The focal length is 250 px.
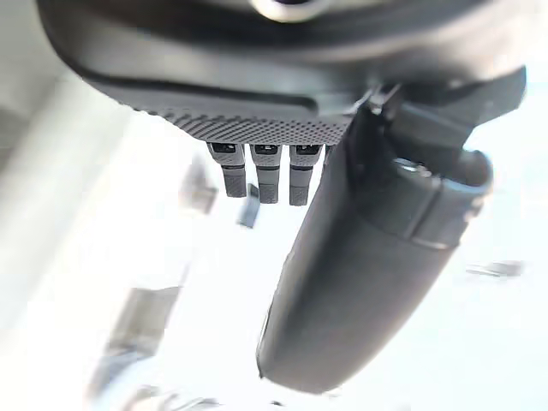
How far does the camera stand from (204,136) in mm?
83

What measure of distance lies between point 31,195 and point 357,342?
21.3cm

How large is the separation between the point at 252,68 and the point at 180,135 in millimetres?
207

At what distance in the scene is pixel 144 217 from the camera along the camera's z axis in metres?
0.214

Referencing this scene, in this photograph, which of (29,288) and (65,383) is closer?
(29,288)

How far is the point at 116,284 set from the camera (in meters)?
0.210

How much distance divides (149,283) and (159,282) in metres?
0.015

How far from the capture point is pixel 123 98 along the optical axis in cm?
5.2

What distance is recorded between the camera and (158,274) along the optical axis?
0.374 m

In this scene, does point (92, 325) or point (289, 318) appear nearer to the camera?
point (289, 318)

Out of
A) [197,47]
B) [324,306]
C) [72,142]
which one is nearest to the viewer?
[197,47]

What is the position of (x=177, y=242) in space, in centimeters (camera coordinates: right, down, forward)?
(-17.4, 4.1, 40.5)

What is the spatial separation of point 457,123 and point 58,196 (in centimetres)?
21.7

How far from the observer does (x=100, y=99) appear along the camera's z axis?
7.31 inches

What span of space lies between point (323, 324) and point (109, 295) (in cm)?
20.9

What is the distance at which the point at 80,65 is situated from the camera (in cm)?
4.5

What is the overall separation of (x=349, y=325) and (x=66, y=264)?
182mm

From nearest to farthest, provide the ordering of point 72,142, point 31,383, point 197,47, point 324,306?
point 197,47 < point 324,306 < point 31,383 < point 72,142

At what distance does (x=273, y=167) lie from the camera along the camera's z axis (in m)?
0.145

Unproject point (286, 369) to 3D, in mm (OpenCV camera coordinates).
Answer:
(0, 49, 82)

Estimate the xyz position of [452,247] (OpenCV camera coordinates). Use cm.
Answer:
(3.3, 0.6, 5.2)

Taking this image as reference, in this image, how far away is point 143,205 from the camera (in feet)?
0.669

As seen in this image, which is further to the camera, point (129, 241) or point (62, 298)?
point (129, 241)
